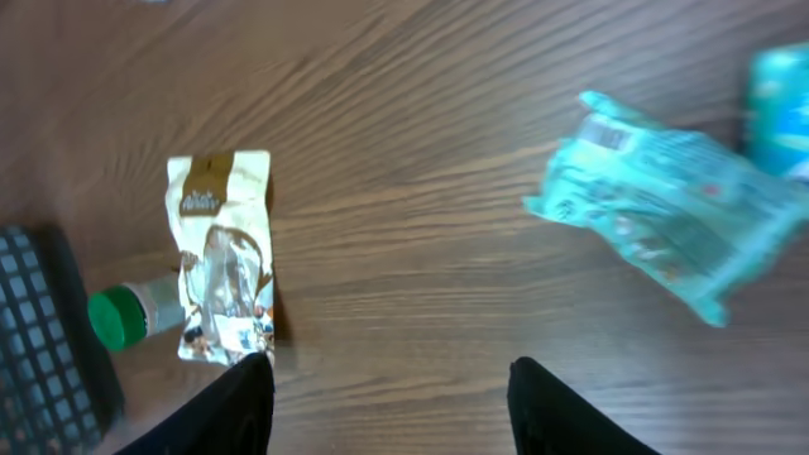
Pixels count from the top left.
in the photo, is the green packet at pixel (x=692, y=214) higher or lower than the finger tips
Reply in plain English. The green packet at pixel (x=692, y=214) is higher in the photo.
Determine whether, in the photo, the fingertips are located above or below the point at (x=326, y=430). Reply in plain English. The fingertips appear above the point at (x=326, y=430) in the photo.
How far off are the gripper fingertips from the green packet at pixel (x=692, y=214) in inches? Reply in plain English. Something like 7.4 in.
